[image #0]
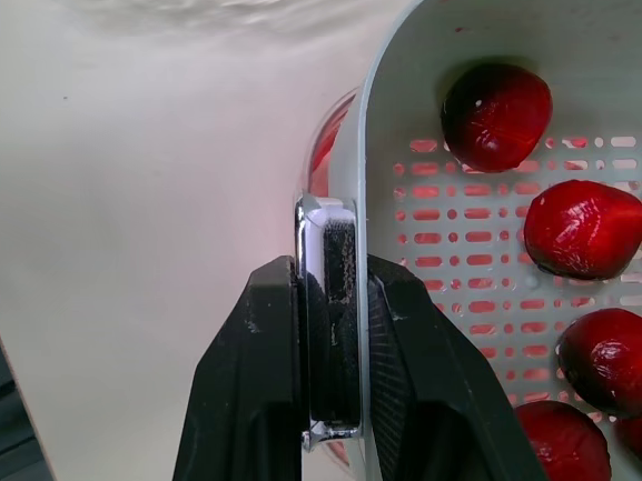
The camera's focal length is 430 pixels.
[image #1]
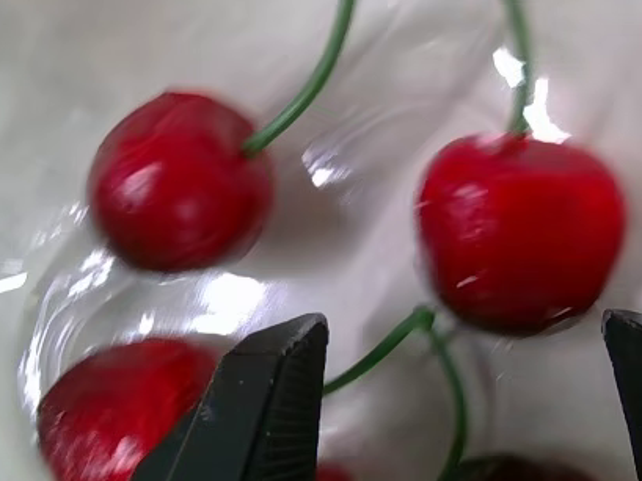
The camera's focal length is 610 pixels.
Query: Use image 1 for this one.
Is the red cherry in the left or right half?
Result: left
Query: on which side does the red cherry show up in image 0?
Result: right
